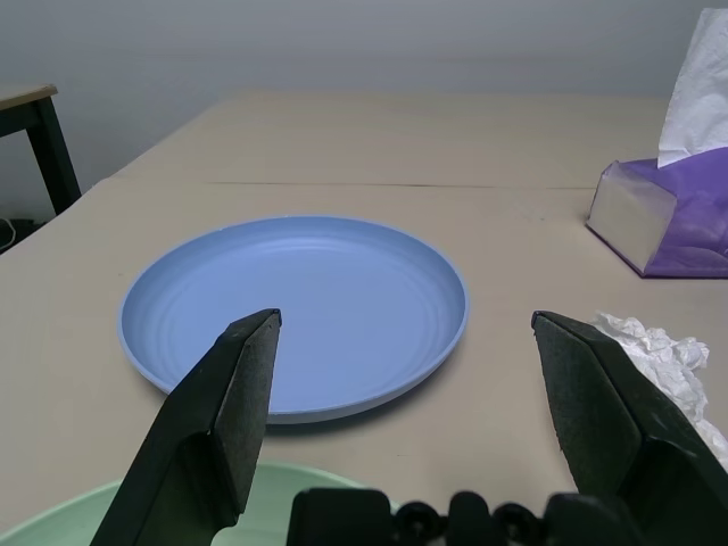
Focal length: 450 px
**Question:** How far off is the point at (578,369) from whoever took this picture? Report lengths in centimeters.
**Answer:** 9.4 centimeters.

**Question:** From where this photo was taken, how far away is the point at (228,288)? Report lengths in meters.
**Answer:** 0.282 meters.

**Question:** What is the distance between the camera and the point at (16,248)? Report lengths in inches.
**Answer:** 13.4 inches.

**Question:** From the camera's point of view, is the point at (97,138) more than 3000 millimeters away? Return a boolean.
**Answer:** False

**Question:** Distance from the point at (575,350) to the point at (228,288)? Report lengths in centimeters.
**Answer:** 22.8 centimeters.

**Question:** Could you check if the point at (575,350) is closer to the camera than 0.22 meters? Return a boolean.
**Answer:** True

